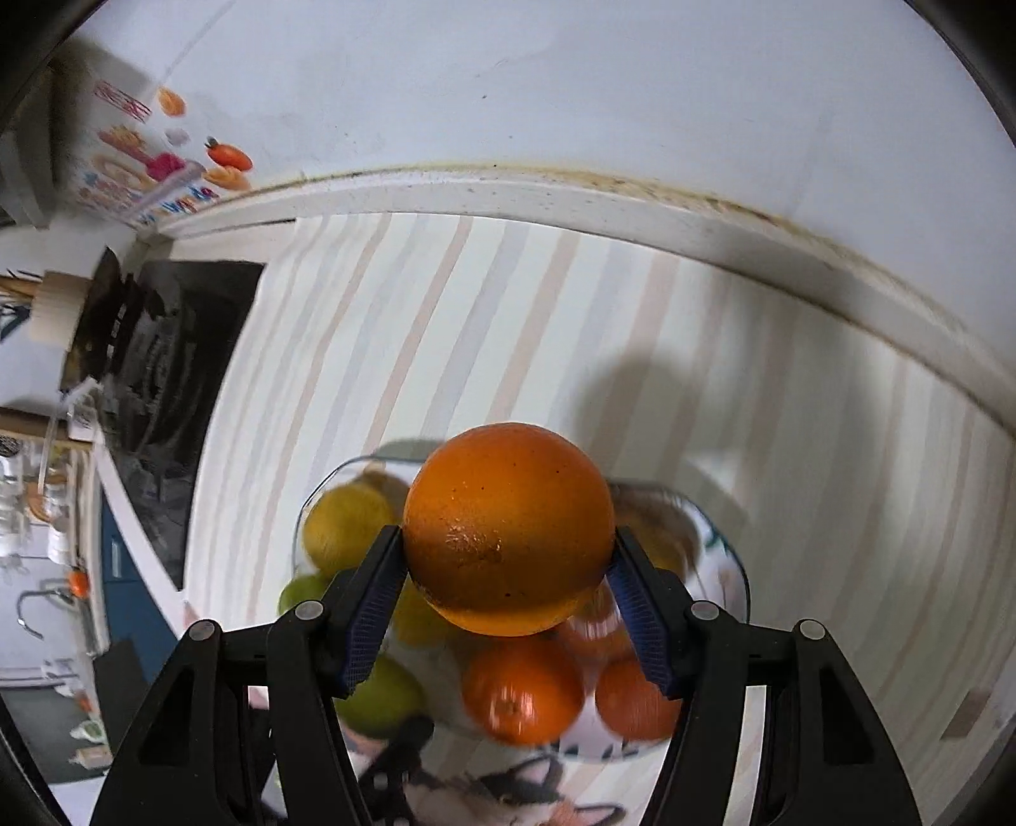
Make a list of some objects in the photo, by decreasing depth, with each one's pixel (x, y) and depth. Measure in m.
- yellow lemon: [340, 529]; 0.180 m
- yellow lemon: [414, 622]; 0.160 m
- green lime: [390, 695]; 0.158 m
- white plate: [713, 571]; 0.151 m

